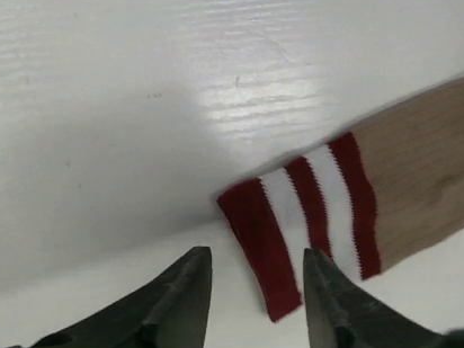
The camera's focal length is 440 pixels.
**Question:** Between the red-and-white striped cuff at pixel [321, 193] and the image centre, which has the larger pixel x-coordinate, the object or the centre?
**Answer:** the object

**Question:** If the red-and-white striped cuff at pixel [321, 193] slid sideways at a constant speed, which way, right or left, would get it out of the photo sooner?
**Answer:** right

